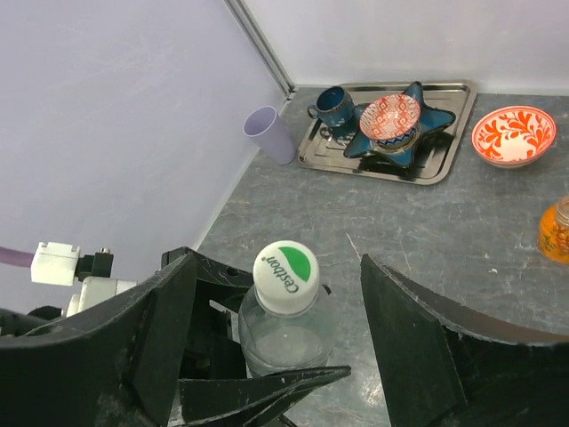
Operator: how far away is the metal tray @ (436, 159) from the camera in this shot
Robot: about 66 cm
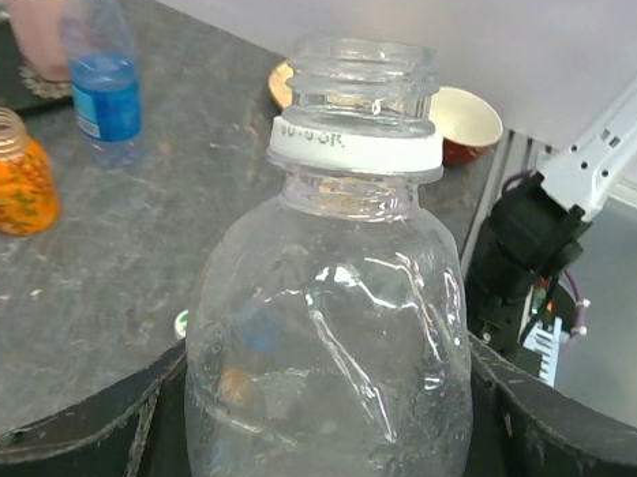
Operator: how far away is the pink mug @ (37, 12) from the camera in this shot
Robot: about 58 cm
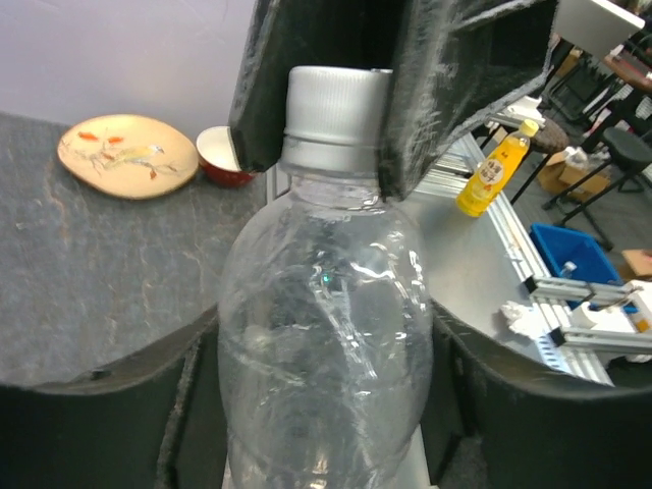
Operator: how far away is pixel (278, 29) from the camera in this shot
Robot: about 9 cm
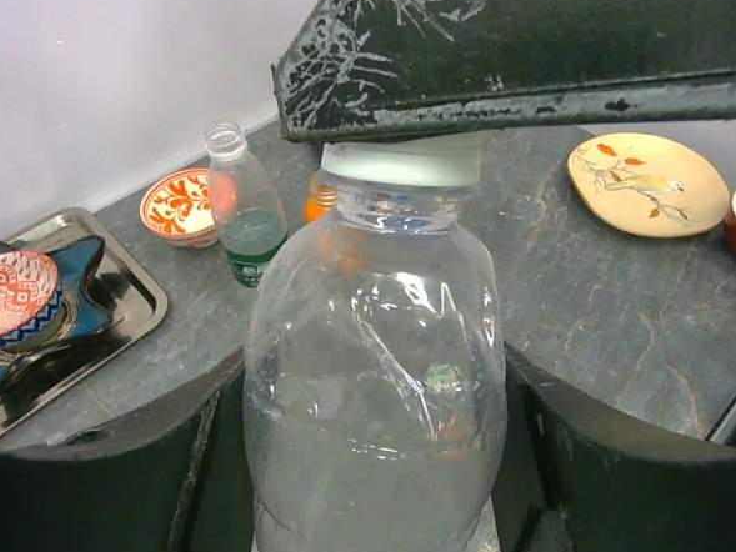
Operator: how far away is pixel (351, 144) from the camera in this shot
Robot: about 9 cm
